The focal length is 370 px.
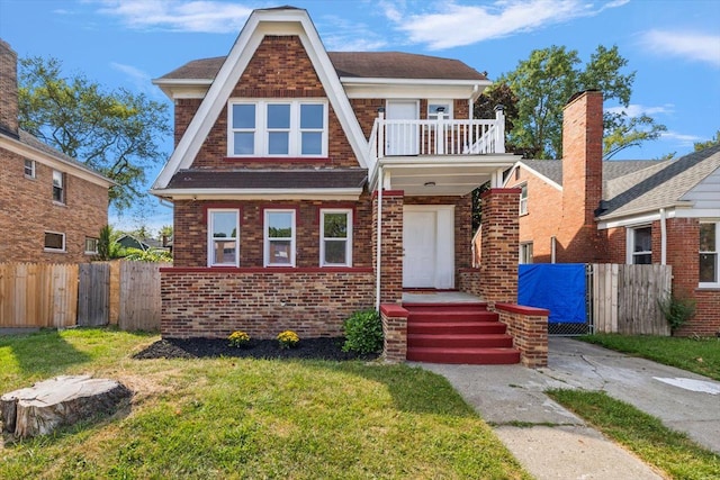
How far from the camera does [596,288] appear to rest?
9.59 meters

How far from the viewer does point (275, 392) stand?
4758 mm

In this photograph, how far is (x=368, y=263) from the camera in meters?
9.87

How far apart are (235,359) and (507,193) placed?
6171 mm

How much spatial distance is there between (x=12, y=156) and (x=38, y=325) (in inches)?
276

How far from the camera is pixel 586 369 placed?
647 cm

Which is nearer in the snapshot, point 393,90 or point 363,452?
point 363,452

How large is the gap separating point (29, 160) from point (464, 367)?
17.3 metres

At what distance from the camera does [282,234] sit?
995 cm

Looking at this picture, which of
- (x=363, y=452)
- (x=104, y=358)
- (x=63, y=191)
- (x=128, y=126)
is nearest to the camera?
(x=363, y=452)

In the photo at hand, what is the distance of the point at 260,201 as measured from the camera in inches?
387

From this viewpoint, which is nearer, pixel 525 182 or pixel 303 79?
pixel 303 79

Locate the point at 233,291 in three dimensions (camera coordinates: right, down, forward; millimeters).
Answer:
(-2833, 1158, 8211)

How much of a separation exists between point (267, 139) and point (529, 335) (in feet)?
26.4

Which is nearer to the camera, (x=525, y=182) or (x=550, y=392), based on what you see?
(x=550, y=392)

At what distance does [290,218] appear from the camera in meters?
9.94

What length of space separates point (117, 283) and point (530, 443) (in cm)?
1098

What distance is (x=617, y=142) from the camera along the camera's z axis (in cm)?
2897

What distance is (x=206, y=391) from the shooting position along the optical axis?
475cm

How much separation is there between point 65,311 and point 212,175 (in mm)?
5854

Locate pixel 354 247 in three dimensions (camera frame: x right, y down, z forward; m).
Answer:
(-0.14, 0.21, 9.88)

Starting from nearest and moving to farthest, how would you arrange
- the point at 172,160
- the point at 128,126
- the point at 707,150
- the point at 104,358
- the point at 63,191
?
the point at 104,358
the point at 172,160
the point at 707,150
the point at 63,191
the point at 128,126

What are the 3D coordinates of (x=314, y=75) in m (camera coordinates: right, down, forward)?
(-1.25, -4.52, 10.10)
